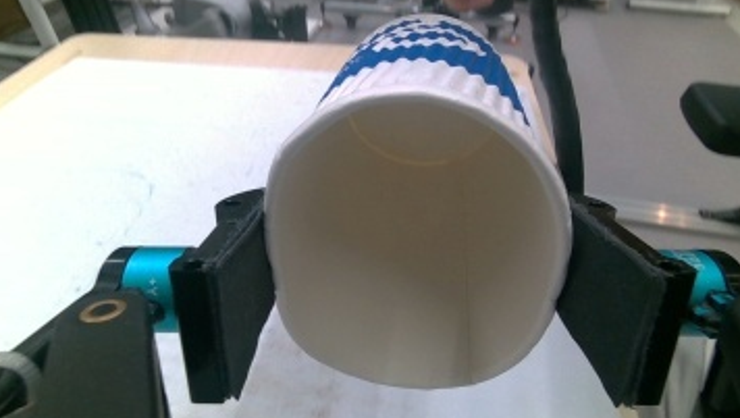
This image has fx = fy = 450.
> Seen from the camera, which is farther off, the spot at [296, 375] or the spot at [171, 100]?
the spot at [171, 100]
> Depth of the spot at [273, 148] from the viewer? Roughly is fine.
~376 millimeters
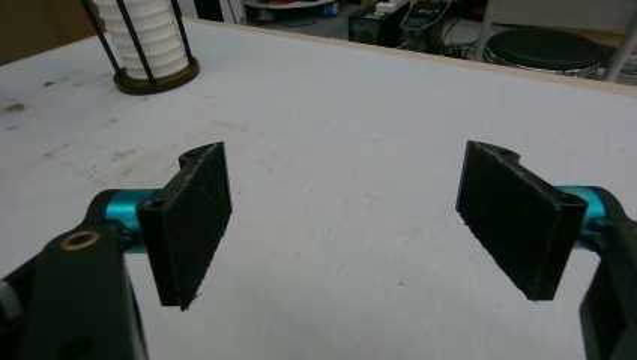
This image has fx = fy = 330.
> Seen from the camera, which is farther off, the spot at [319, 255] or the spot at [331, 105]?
the spot at [331, 105]
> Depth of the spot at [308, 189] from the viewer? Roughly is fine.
~252 millimeters
